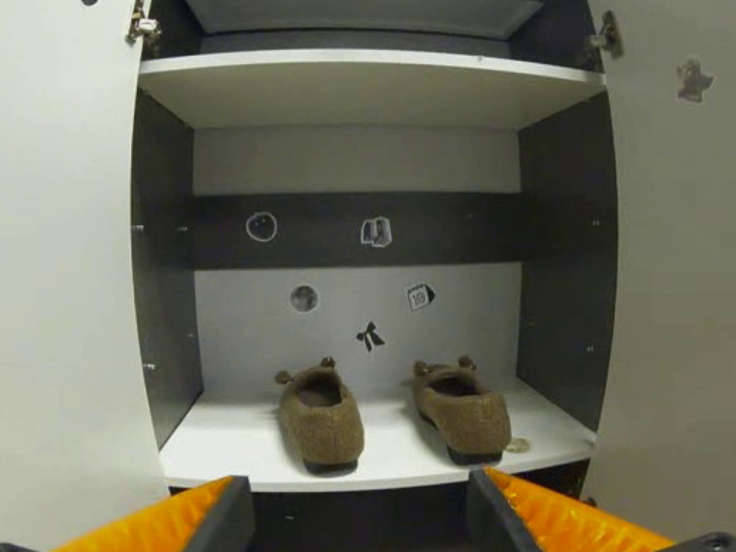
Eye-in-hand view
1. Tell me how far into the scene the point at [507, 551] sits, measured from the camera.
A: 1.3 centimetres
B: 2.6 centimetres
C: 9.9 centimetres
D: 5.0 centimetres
C
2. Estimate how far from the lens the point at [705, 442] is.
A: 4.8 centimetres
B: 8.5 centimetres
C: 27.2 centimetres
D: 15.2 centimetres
C
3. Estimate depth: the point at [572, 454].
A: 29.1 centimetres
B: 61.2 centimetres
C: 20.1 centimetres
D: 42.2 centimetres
D
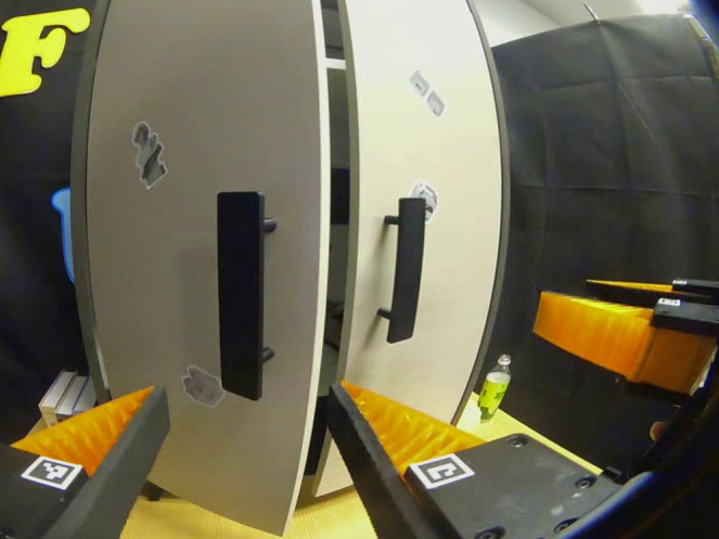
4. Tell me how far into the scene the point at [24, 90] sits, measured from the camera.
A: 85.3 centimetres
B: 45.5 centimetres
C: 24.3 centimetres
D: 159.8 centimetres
B
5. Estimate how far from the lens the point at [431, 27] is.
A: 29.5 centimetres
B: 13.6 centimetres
A
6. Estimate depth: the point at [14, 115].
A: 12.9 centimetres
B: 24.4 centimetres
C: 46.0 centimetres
C
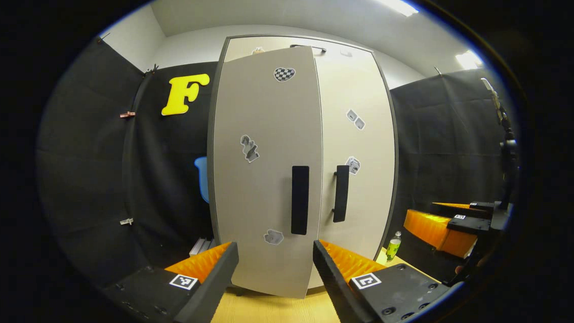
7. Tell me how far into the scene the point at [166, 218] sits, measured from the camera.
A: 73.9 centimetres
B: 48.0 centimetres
A
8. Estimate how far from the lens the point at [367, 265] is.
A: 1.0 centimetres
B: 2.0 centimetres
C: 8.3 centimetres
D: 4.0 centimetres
C
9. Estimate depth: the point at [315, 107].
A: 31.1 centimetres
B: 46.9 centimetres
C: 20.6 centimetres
A
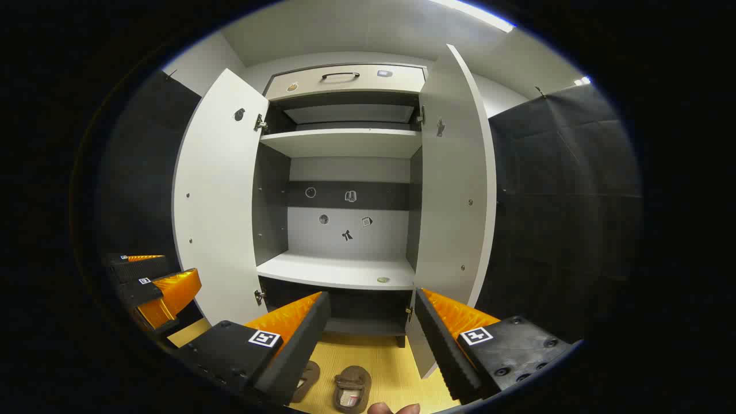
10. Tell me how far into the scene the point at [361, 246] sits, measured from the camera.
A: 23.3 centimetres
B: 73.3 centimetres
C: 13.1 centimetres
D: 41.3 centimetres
B
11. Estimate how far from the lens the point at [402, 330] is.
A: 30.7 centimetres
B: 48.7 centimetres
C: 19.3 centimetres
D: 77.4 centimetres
B
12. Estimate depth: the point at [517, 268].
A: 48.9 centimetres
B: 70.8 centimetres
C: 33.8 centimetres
B
